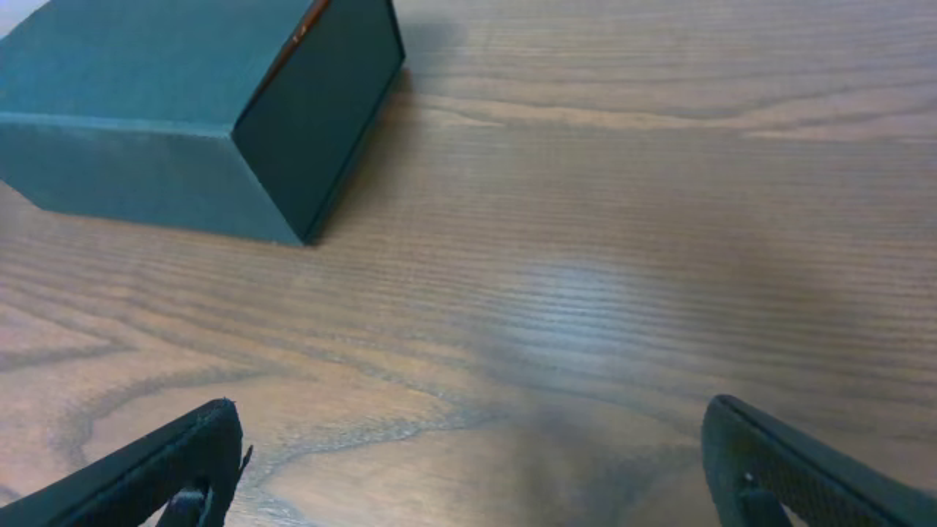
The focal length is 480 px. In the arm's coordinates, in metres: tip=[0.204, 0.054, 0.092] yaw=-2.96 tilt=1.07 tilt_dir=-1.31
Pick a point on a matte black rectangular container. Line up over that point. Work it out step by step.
Matte black rectangular container: pixel (191, 107)
Going straight down, the gripper lands at: (504, 516)
Offset right in the image ~ -0.124 m
Offset up in the image ~ 0.147 m
Image right, in the arm's axes = (cos(yaw), sin(yaw)) = (cos(-2.96), sin(-2.96)) = (-0.984, -0.181)
Image up, in the arm's axes = (-sin(yaw), cos(yaw)) = (0.181, -0.984)
Move = offset right * image right + offset up * image up = -0.124 * (-0.984, -0.181) + 0.147 * (0.181, -0.984) = (0.149, -0.122) m
New position = tip + move = (0.204, 0.054) + (0.149, -0.122) = (0.353, -0.068) m
Distance to move = sqrt(0.149**2 + (-0.122)**2) = 0.193 m
Lined up before the move (within 0.02 m)? 0.193 >= 0.02, so no
